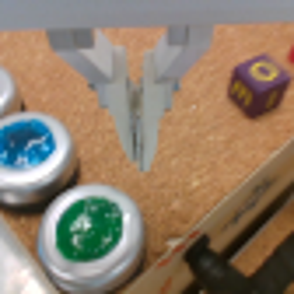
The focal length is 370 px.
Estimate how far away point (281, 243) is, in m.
0.341
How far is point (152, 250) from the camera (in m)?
0.265
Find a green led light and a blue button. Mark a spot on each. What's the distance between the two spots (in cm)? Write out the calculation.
Green led light: at (92, 229), depth: about 22.6 cm
Blue button: at (22, 145), depth: about 26.1 cm
Difference in the image plane: about 7.5 cm
Depth difference = 26.1 - 22.6 = 3.5 cm
Distance = sqrt(difference in the image plane^2 + depth difference^2) = sqrt(7.5^2 + 3.5^2) = 8.3 cm
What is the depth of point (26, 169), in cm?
25.4
